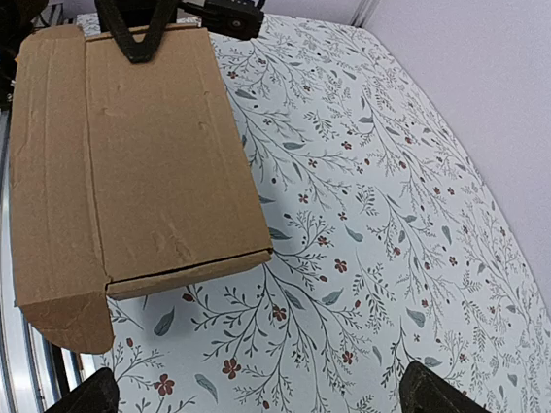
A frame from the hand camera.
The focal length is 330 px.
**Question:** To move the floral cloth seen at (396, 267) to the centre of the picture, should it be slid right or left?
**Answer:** left

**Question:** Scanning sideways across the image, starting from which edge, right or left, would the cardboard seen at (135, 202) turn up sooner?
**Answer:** left

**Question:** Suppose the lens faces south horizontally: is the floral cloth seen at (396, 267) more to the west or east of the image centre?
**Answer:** west

